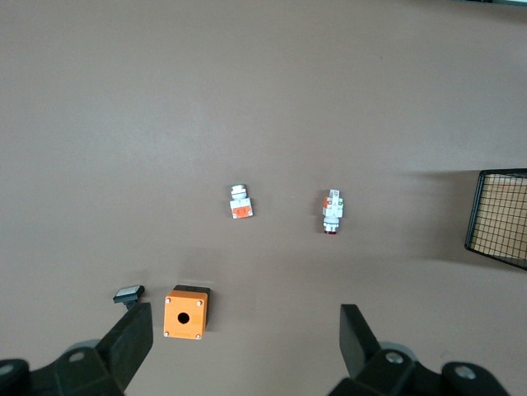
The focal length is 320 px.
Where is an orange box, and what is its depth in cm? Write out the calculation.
Location: (187, 301)
Edges: (165, 310), (207, 314)
Size in the image = sqrt((207 - 165)^2 + (314 - 310)^2) = 42 px
True size ≈ 7.7 cm
Distance from the camera = focal length * true size / size in the image = 320 * 7.7 / 42 = 58.7 cm
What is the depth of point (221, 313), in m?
0.645
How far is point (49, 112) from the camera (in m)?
0.616
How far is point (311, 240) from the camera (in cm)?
63.1
